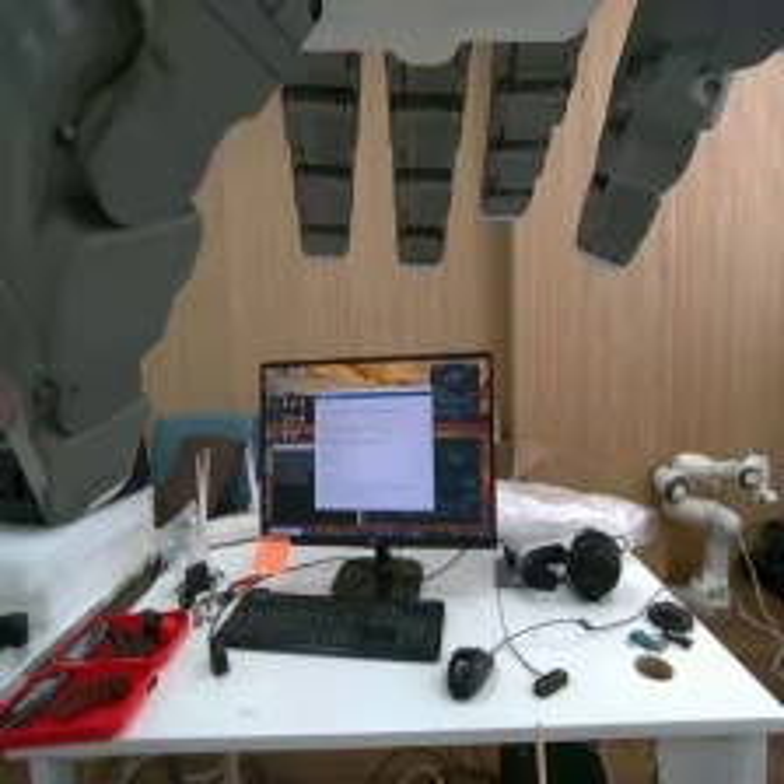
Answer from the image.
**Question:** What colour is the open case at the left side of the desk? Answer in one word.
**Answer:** Red

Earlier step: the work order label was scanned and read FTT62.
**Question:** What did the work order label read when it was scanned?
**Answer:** The work order label read FTT62.

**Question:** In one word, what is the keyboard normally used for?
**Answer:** Typing

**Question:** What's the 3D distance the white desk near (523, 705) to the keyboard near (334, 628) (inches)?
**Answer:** 14

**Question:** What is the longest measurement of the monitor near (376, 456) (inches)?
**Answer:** 20

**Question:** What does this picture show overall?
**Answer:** A robot hand hangs above a desk with computer equipment, in front of a wood-panelled wall.

